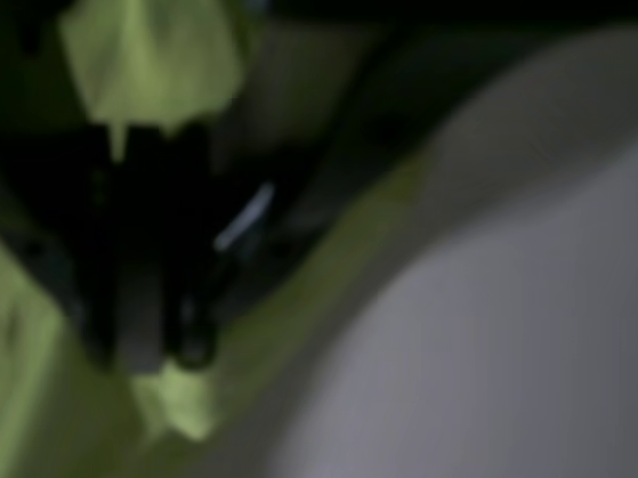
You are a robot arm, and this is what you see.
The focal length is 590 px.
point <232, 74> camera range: 20.5 cm
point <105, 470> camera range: 18.6 cm
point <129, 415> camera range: 18.8 cm
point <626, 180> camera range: 16.8 cm
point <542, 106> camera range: 17.6 cm
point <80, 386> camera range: 19.6 cm
